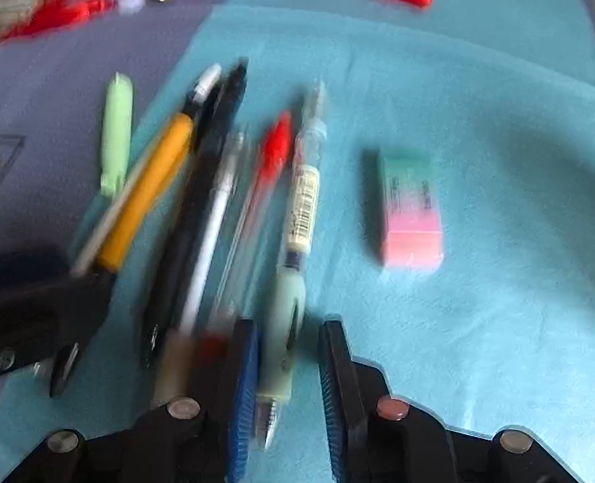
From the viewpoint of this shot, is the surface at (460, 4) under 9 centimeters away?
no
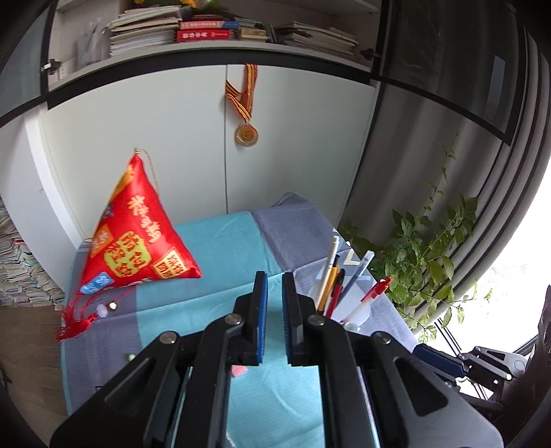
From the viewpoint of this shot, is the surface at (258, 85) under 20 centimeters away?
no
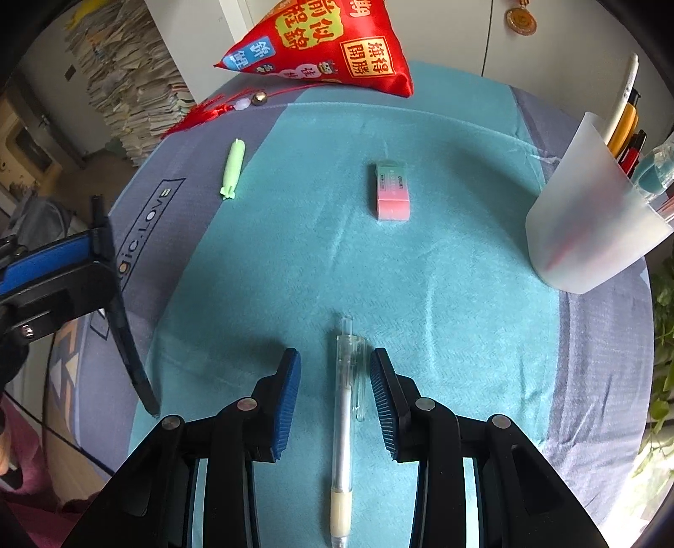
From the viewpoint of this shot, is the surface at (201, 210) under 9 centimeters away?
no
